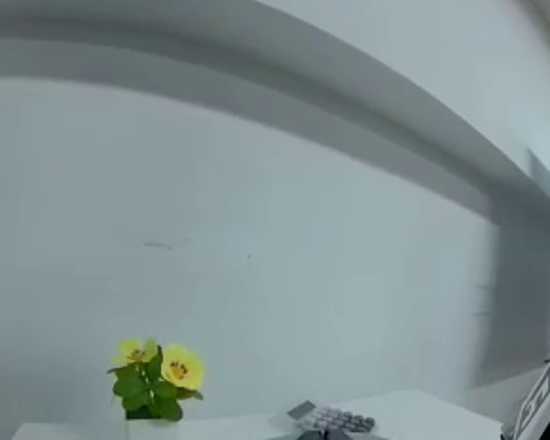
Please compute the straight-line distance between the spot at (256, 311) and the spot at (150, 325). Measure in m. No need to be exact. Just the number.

0.21

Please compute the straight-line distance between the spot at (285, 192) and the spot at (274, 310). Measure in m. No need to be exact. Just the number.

0.25

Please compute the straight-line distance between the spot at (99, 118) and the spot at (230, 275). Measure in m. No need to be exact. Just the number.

0.39

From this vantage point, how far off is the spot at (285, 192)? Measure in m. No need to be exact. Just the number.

0.62

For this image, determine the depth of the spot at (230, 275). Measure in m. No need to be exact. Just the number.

0.55

